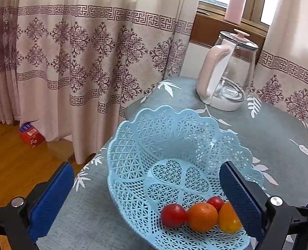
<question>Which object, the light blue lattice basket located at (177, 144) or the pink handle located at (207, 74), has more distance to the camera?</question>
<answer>The pink handle.</answer>
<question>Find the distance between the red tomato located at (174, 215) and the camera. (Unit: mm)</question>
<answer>182 mm.</answer>
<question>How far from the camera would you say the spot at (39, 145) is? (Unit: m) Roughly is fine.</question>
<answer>1.09 m.</answer>
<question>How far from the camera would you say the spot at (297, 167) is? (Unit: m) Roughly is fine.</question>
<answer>0.32 m.</answer>
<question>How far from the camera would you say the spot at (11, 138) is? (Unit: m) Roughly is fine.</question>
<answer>1.05 m.</answer>
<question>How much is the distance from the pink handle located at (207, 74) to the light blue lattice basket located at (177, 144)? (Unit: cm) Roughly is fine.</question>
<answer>19 cm.</answer>
